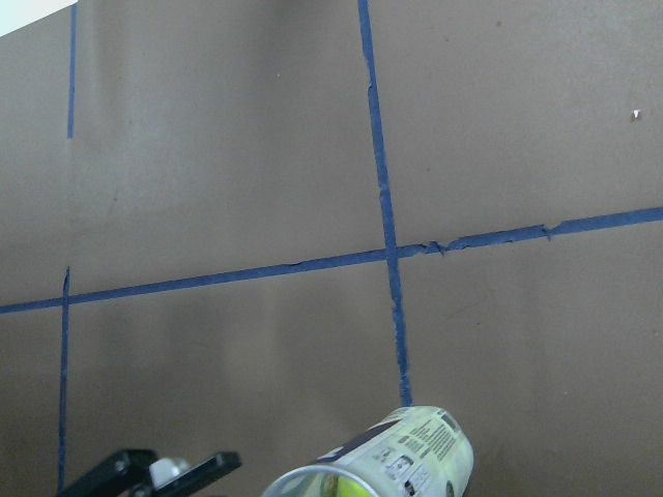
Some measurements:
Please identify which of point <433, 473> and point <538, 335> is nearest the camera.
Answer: Point <433, 473>.
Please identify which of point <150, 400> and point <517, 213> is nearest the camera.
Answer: Point <517, 213>.
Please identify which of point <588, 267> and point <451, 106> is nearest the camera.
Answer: Point <588, 267>.
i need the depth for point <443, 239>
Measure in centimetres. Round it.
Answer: 41 centimetres.
